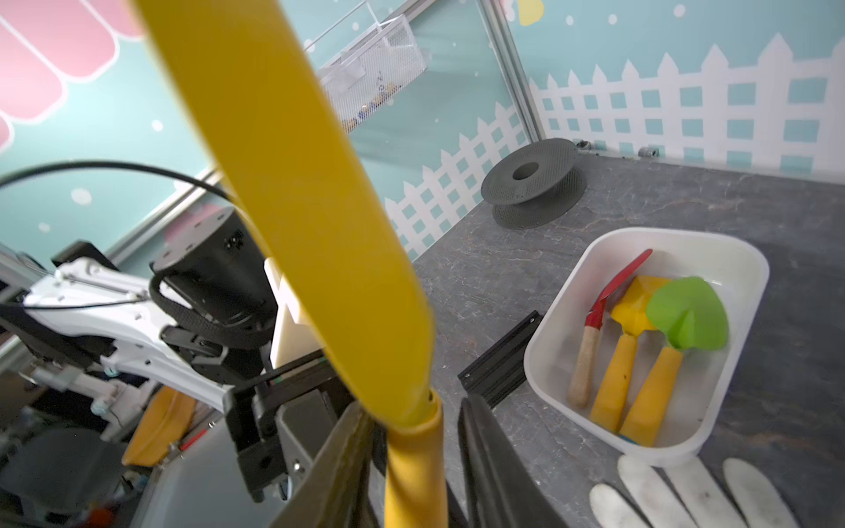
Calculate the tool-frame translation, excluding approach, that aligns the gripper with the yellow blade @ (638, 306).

Right: 26.9 cm / down: 12.5 cm.

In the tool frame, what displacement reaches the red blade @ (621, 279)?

Right: 25.1 cm / down: 9.9 cm / forward: 25.4 cm.

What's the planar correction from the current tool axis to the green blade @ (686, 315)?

Right: 29.9 cm / down: 11.4 cm.

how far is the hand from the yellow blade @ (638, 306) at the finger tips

~37.8 cm.

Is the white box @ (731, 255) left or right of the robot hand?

Right.

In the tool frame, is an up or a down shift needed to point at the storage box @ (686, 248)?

Down.

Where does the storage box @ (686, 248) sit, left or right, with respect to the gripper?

Right.

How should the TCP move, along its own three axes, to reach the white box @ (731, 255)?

Right: 34.4 cm / down: 5.7 cm / forward: 23.0 cm.

